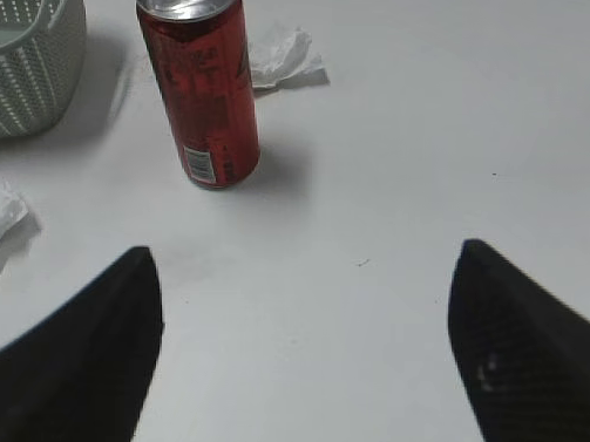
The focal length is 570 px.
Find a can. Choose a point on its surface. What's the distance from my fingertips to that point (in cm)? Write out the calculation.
Where the fingertips would meet: at (309, 291), depth ≈ 12.1 cm
Can: at (201, 75), depth ≈ 31.5 cm
Ahead = object depth − fingertip depth = 31.5 − 12.1 = 19.4 cm
Right of the fingertips ≈ -6.1 cm
Down from the fingertips ≈ -7.8 cm
Straight-line distance = √(ahead² + right² + down²) = √(19.4² + (-6.1)² + (-7.8)²) = 21.8 cm
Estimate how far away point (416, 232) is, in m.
0.373
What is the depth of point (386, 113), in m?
0.438
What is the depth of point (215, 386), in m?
0.316
